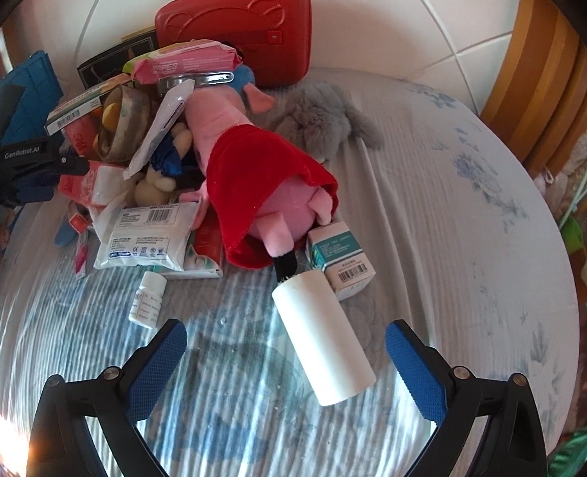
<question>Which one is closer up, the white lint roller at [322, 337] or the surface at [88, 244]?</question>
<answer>The white lint roller at [322, 337]</answer>
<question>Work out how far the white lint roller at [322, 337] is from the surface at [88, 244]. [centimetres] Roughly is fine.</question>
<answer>31 centimetres</answer>
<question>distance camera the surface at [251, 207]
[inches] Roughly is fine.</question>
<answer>6 inches</answer>
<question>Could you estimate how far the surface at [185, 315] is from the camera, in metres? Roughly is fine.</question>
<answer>0.20 metres</answer>
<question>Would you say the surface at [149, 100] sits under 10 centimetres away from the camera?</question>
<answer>No</answer>
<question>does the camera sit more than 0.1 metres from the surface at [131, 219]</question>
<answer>Yes</answer>
